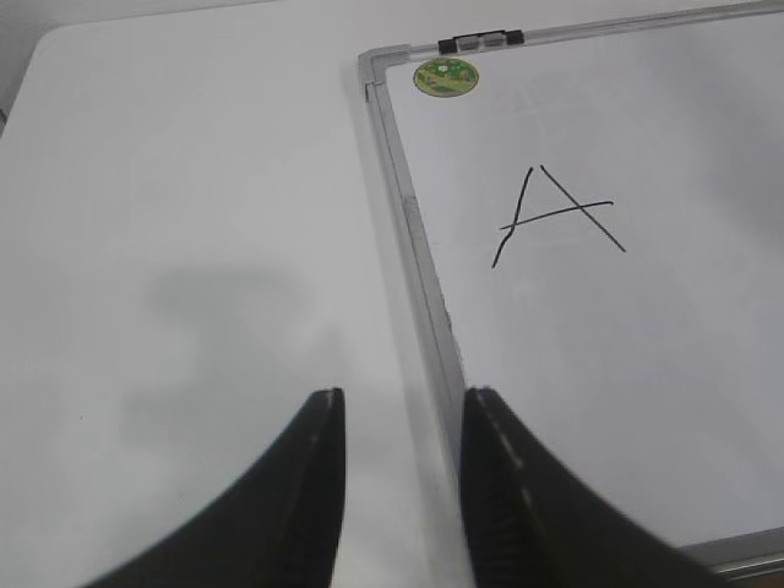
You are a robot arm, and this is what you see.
Prompt: Give the depth of the board at <539, 331> relative to the camera. Report lengths in millimetres. Just the number.
Response: 362

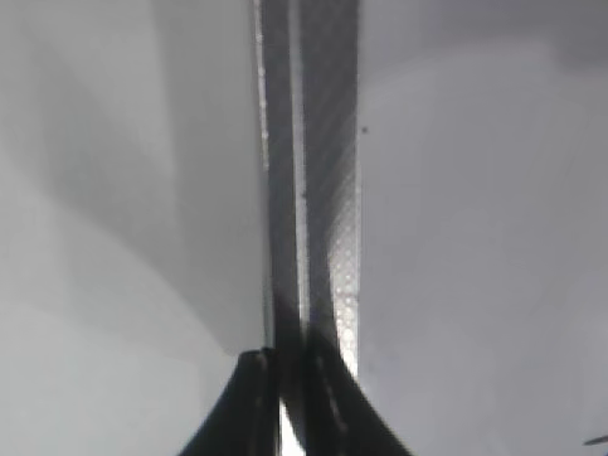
Prompt: Give the depth of the frame rail at <311, 141> relative to the camera. Report lengths in millimetres. Just the number.
Response: 105

